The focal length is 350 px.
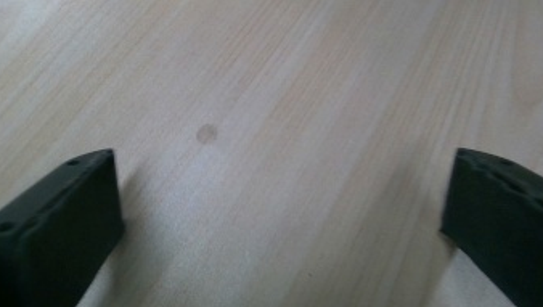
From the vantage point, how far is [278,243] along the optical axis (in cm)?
9.8

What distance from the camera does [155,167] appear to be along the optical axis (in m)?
0.10

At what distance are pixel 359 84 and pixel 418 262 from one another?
2.23 inches

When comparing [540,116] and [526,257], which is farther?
[540,116]

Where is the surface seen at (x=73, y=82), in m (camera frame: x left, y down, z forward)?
(0.065, -0.023, 0.109)

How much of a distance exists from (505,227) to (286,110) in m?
0.06

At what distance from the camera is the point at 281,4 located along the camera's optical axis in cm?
12.6

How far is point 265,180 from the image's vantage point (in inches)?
4.06

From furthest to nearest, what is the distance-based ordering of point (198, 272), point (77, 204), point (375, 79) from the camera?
point (375, 79) > point (198, 272) > point (77, 204)

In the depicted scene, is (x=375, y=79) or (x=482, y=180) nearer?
(x=482, y=180)

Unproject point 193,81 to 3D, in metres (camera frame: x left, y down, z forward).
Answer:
(0.026, -0.024, 0.112)

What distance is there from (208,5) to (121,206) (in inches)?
3.02

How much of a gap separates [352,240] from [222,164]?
43mm

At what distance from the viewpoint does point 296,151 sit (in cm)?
10.7

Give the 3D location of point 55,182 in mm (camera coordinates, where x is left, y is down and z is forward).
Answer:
(43, 6, 67)

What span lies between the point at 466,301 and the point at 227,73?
0.10 m

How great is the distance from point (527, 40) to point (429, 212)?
0.253 feet

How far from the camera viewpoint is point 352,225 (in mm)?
101

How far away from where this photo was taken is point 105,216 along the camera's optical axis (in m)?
0.08

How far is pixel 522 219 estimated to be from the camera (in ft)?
0.22

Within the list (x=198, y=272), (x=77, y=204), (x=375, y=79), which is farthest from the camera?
(x=375, y=79)

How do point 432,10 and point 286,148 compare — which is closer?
point 286,148

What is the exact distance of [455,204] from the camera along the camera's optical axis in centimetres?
8.3
